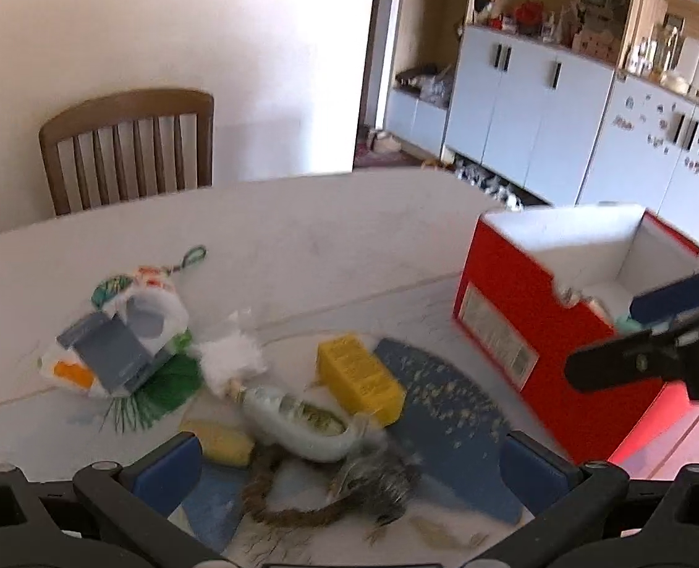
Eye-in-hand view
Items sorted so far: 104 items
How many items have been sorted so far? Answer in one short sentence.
So far, 104 items have been sorted.
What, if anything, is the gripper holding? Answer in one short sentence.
The gripper isn't holding anything.
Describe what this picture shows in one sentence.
A cluttered table with an open box on the right and assorted small items in front of the gripper, with a wooden chair and white cabinets behind.
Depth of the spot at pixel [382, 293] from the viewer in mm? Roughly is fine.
~457 mm
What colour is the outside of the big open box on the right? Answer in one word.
Red
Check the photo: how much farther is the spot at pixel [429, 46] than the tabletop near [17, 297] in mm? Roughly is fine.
~2617 mm
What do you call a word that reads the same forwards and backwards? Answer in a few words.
A palindrome
